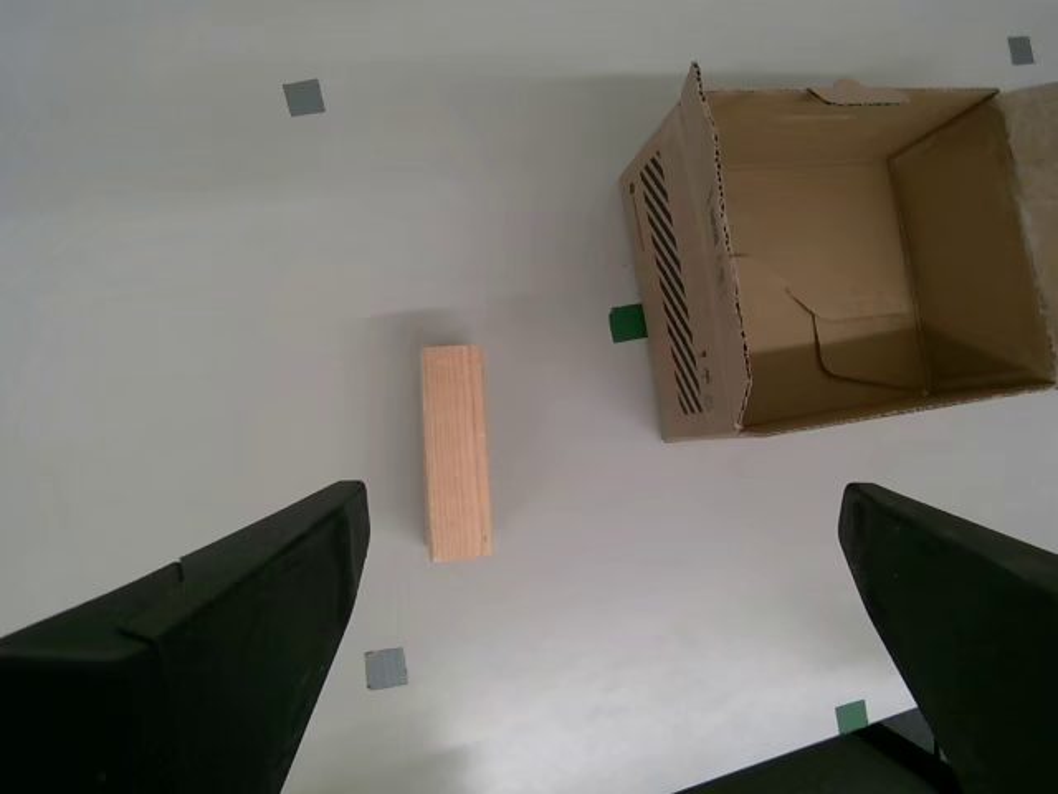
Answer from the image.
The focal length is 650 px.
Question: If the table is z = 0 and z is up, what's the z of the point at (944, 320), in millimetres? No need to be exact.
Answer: approximately 26 mm

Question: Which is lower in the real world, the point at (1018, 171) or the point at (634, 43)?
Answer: the point at (634, 43)

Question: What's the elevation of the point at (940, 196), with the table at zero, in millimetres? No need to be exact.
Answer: approximately 43 mm

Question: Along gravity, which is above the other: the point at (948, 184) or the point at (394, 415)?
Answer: the point at (948, 184)

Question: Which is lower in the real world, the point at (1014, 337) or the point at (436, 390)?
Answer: the point at (436, 390)

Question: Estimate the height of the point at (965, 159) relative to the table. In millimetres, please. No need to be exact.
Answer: approximately 70 mm

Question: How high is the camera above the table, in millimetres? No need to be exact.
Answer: approximately 442 mm

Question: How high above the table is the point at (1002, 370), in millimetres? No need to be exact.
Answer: approximately 65 mm

